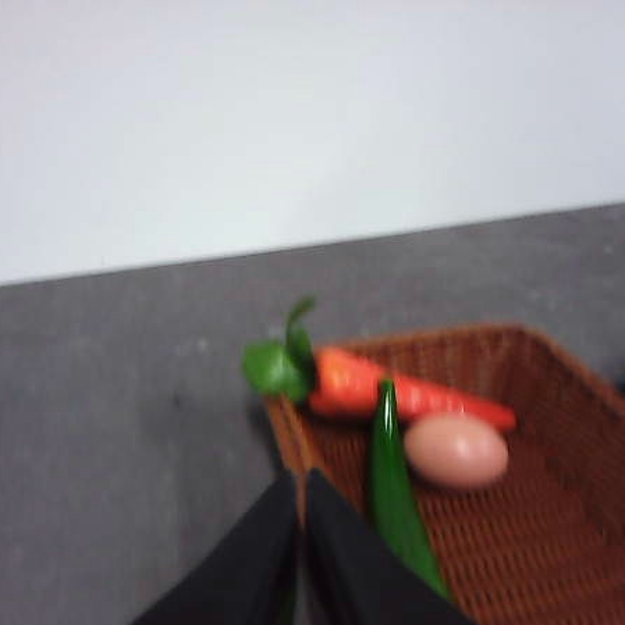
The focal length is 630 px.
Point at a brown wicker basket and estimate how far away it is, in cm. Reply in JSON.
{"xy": [542, 558], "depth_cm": 33.0}
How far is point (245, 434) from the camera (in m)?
0.448
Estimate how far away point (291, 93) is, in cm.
67.5
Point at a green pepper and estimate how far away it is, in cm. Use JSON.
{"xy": [398, 493], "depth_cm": 33.7}
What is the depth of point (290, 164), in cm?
71.1
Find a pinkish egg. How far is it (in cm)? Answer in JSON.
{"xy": [457, 448], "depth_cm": 35.5}
